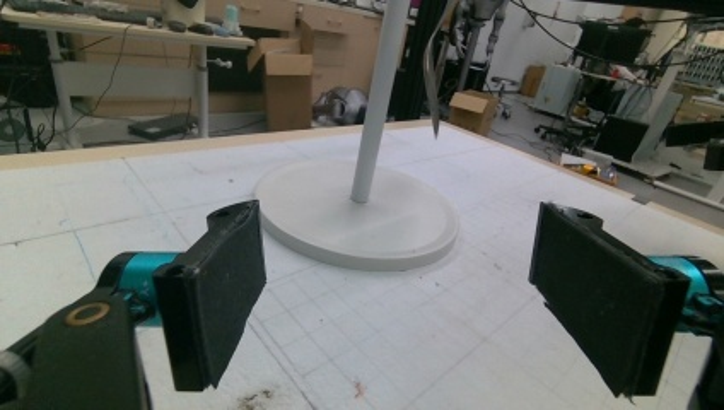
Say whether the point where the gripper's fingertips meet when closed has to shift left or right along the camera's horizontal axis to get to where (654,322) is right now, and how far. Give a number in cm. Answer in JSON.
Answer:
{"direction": "right", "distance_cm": 4.1}

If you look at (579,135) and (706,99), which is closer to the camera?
(706,99)

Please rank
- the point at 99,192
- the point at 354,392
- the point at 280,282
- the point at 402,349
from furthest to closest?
the point at 99,192 > the point at 280,282 > the point at 402,349 > the point at 354,392

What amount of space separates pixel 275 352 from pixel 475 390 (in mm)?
121

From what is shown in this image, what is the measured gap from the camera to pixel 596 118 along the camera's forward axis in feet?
12.554

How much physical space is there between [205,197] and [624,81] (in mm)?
4159

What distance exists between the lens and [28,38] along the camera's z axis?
6.226 feet

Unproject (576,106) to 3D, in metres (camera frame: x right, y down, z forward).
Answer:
(2.281, -1.048, 3.927)

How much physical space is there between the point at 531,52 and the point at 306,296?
195.41 inches

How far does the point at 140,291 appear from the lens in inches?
2.89

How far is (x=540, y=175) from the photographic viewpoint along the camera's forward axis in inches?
23.89

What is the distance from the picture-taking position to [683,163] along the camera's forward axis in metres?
3.608

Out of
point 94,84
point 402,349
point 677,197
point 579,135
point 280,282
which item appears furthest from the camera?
point 579,135

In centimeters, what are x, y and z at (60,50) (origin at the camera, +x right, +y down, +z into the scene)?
(-133.2, -68.3, 162.4)

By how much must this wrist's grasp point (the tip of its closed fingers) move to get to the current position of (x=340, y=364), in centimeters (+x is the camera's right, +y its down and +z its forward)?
(-2.2, 8.7, 10.6)

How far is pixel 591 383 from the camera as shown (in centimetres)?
23.8

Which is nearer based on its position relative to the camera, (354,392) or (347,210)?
(354,392)

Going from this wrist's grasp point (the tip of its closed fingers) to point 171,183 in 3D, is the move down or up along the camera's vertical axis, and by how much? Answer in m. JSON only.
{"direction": "up", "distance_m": 0.029}

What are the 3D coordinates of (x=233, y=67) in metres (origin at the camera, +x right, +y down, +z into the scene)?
(-0.905, -0.964, 2.588)

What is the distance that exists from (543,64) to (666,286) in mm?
5123

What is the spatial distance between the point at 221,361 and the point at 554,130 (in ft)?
13.713

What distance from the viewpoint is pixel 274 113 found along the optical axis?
2375 millimetres

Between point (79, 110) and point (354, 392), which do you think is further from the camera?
point (79, 110)

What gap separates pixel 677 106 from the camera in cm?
308.4

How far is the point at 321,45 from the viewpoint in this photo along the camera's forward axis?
294.5cm

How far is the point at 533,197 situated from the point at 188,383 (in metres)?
0.517

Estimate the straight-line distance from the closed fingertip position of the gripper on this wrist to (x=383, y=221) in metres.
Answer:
0.245
